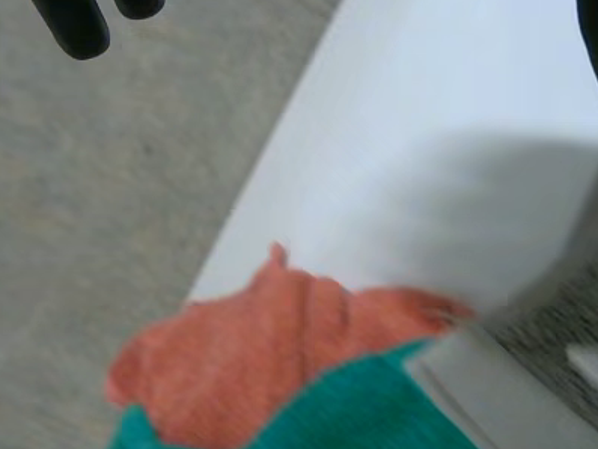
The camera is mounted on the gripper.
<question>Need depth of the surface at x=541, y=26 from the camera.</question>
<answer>About 263 millimetres.</answer>
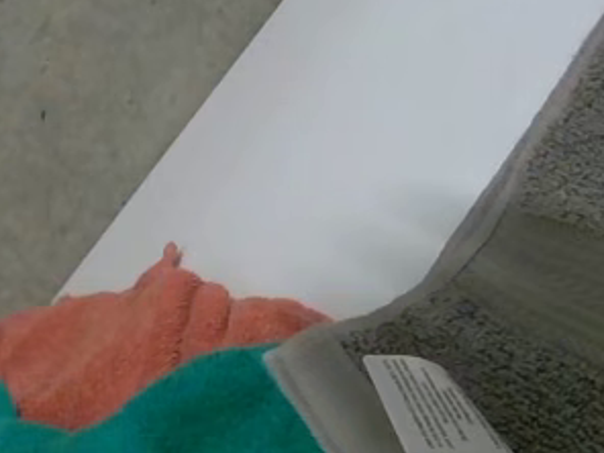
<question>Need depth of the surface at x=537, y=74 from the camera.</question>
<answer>About 330 millimetres.</answer>
